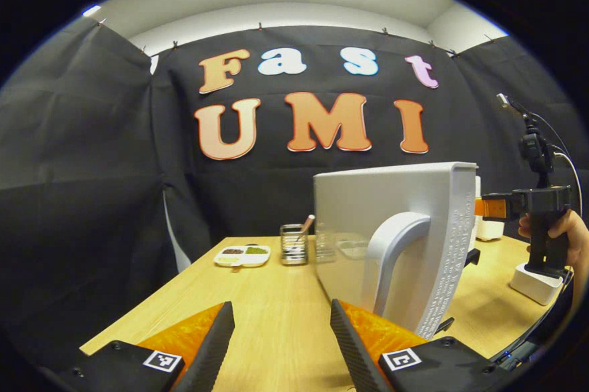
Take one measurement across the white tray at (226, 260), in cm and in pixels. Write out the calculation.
Actual size ≈ 16.7 cm
Opposite edges: (215, 256), (269, 256)
Size in pixels = 269 - 215 = 54 px
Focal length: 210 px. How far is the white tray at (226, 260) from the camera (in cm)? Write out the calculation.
Depth = focal length × actual size / size in pixels = 210 × 16.7 / 54 = 64.9 cm
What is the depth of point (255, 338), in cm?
27.5
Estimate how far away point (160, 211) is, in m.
0.92
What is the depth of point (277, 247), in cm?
75.6
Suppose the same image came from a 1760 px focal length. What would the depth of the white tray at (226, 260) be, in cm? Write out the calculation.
Depth = focal length × actual size / size in pixels = 1760 × 16.7 / 54 = 544.3 cm
